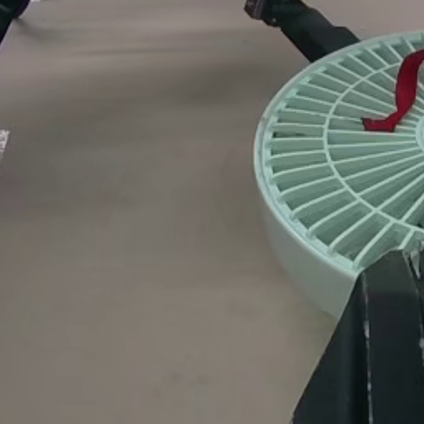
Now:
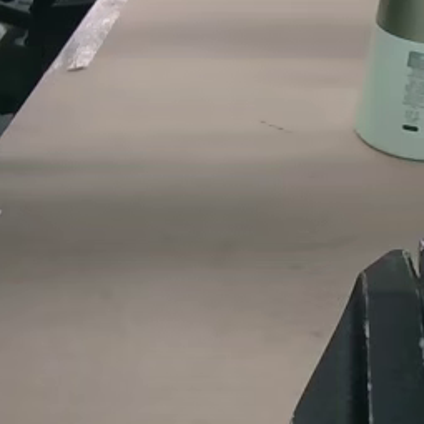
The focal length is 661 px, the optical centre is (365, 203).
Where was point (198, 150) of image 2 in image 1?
[188, 69]
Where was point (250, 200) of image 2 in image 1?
[246, 112]
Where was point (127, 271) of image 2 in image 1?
[142, 179]
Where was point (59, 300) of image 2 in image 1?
[84, 207]
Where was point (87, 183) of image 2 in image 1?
[87, 104]
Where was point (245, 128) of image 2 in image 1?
[229, 48]
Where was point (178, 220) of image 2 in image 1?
[182, 132]
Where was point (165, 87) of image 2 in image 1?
[144, 11]
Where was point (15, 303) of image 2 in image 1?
[44, 211]
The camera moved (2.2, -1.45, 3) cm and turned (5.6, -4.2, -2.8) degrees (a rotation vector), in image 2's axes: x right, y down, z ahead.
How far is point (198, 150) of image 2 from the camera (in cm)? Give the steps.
Match in image 1: (188, 69)
Lens distortion: small
Without the rotation = (188, 69) rotated by (-5.6, 4.2, 2.8) degrees = (246, 130)
Disparity in x = 246 - 198 = 48 px
Pixels from centre = 246 - 365 = -119 px
Depth = (focal length * move right - pixels from centre * move ahead) / disparity = (661 * 2.2 - (-119) * 3) / 48 = (1454.2 - (-357)) / 48 = 1811.2 / 48 = 37.7 cm
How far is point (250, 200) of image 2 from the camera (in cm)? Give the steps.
Match in image 1: (246, 112)
Lens distortion: small
Without the rotation = (246, 112) rotated by (-5.6, 4.2, 2.8) degrees = (299, 173)
Disparity in x = 299 - 250 = 49 px
Pixels from centre = 299 - 365 = -66 px
Depth = (focal length * move right - pixels from centre * move ahead) / disparity = (661 * 2.2 - (-66) * 3) / 49 = (1454.2 - (-198)) / 49 = 1652.2 / 49 = 33.7 cm
